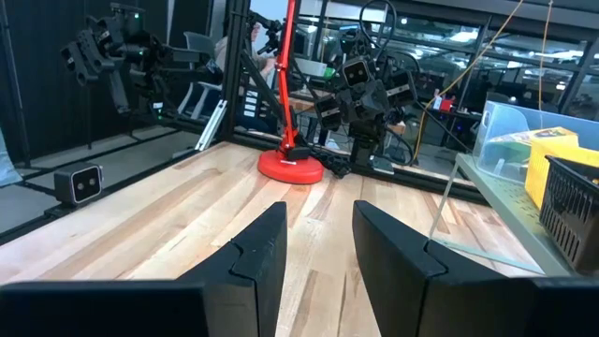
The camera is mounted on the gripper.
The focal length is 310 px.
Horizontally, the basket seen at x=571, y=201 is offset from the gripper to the right.
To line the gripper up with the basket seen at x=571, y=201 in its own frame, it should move 0.166 meters right and 0.035 meters down.
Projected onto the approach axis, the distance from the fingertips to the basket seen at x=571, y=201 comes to 0.079 meters.
